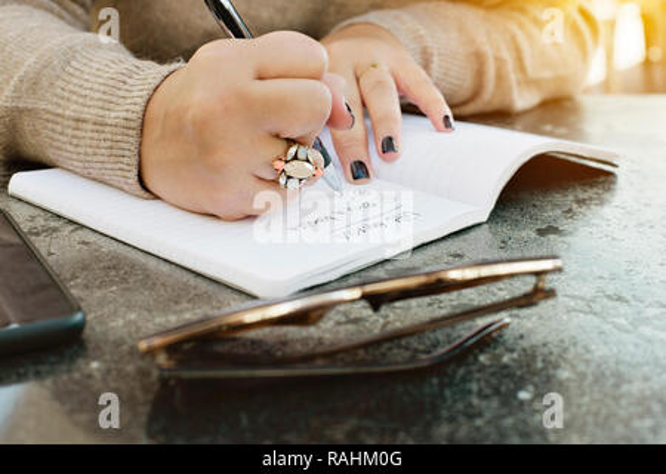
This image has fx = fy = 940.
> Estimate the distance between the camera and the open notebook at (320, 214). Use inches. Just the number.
16.8
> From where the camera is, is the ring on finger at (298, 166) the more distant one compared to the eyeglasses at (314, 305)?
yes
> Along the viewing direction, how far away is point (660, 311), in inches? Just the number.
13.7
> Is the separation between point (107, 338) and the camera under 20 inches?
yes
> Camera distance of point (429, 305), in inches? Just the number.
13.8
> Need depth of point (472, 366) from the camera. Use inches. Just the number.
12.4
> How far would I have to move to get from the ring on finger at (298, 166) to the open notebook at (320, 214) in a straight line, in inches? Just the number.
0.9
